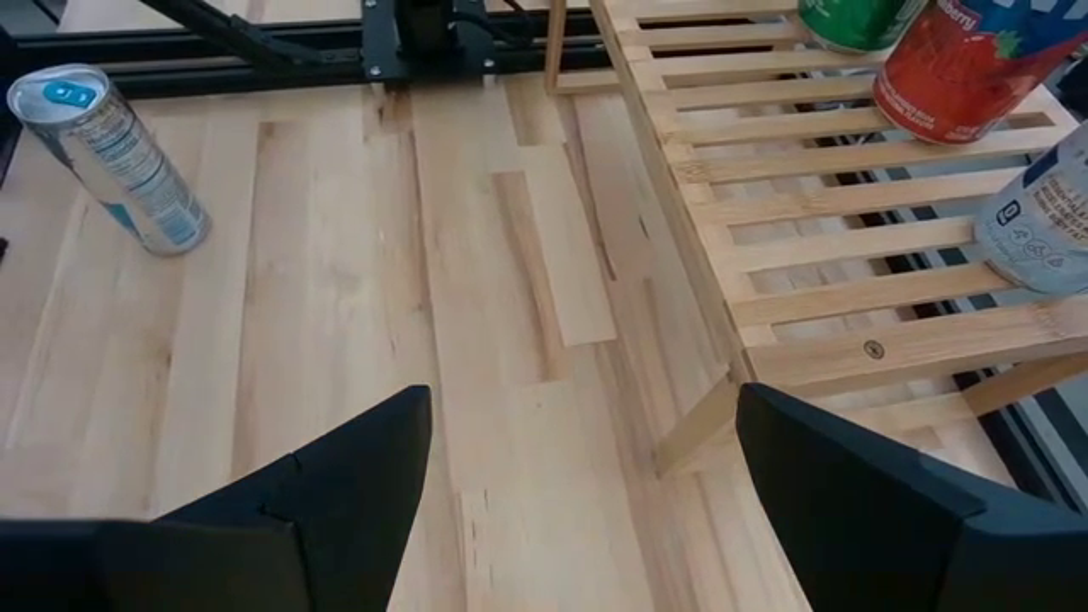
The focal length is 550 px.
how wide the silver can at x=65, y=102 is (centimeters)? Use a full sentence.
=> In reality, the silver can at x=65, y=102 is 5.2 cm wide.
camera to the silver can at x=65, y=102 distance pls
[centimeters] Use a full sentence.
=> From the lens, the silver can at x=65, y=102 is about 31.5 cm away.
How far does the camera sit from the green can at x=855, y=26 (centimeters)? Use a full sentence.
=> The photo places the green can at x=855, y=26 at a depth of 31.0 cm.
